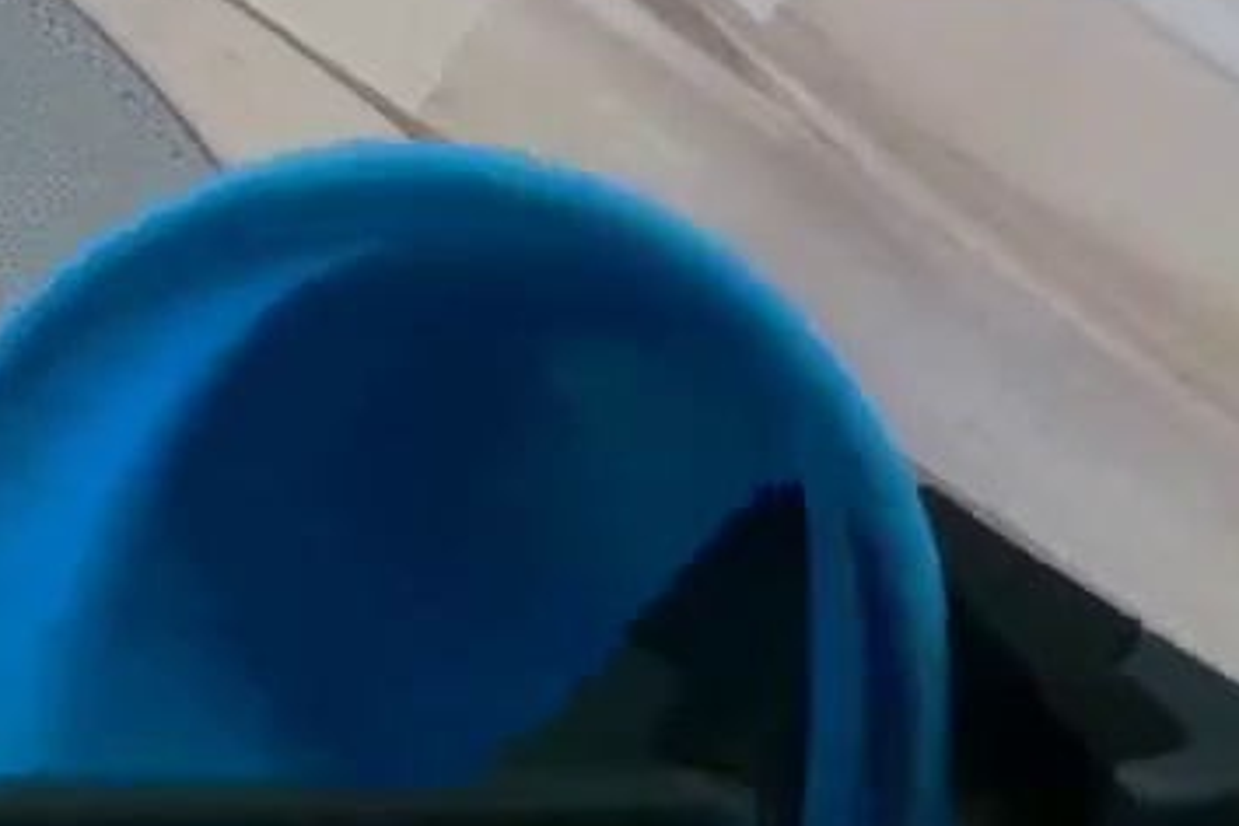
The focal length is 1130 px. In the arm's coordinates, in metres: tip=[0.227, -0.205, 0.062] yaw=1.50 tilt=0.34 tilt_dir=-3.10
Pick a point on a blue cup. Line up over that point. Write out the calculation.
Blue cup: at (379, 418)
Where the gripper would land: (857, 546)
Gap right in the image ≈ -0.051 m
Gap up in the image ≈ 0.011 m
Image right, in the arm's axes = (cos(yaw), sin(yaw)) = (cos(1.50), sin(1.50)) = (0.071, 0.997)
Image up, in the arm's axes = (-sin(yaw), cos(yaw)) = (-0.997, 0.071)
Move = gap right × image right + gap up × image up = -0.051 × (0.071, 0.997) + 0.011 × (-0.997, 0.071) = (-0.015, -0.050) m
Target = tip + move = (0.227, -0.205) + (-0.015, -0.050) = (0.212, -0.255) m
Length of the move = √((-0.015)² + (-0.050)²) = 0.052 m
Lined up to begin with (within 0.02 m)? 0.052 ≥ 0.02, so no
